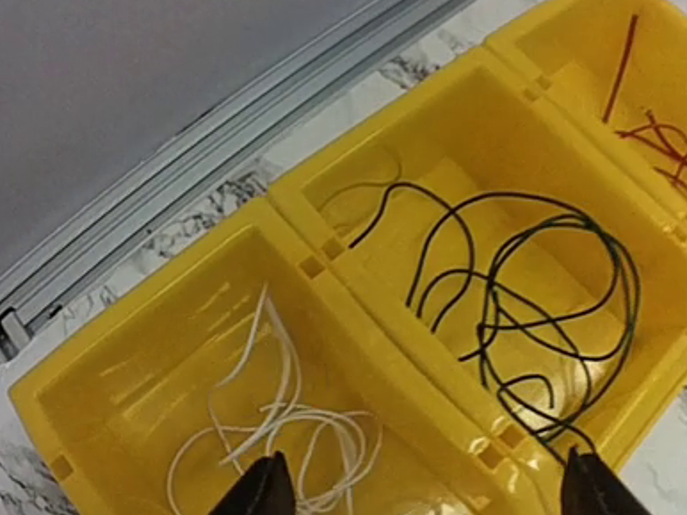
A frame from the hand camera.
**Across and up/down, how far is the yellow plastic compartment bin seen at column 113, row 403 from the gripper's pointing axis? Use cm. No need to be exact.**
left: 13 / down: 9

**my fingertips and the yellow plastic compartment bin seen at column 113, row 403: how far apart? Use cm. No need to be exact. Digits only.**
19

